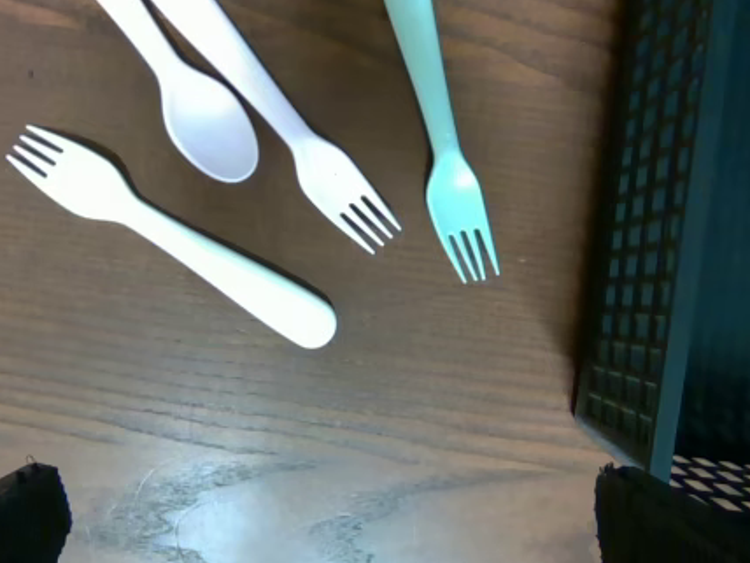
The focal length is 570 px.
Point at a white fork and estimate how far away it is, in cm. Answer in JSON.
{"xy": [65, 169], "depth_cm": 24.4}
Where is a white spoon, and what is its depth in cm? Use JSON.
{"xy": [209, 127], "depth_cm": 24.8}
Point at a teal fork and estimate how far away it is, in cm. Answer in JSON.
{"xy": [454, 199], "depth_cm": 25.8}
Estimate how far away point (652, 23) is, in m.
0.24
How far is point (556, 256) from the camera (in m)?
0.27
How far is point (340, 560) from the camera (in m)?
0.26
